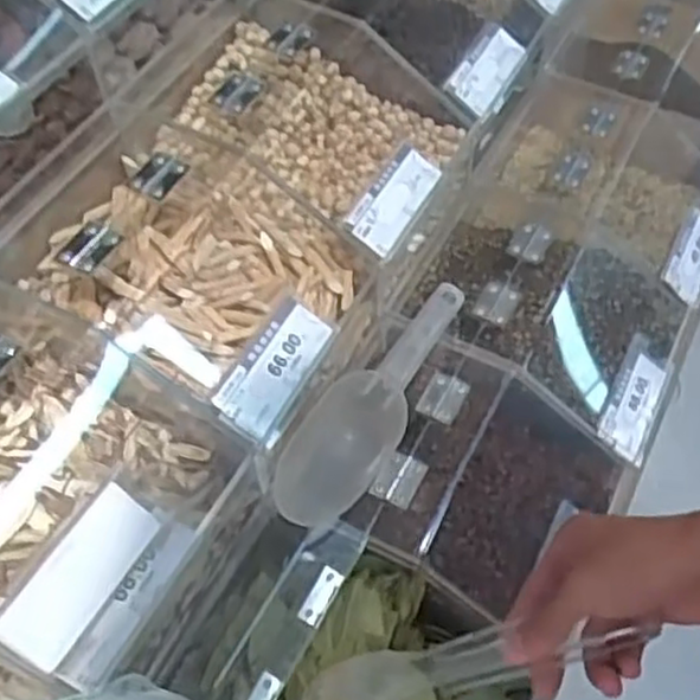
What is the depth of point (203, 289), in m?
0.56
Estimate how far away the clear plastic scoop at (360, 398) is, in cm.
60.4
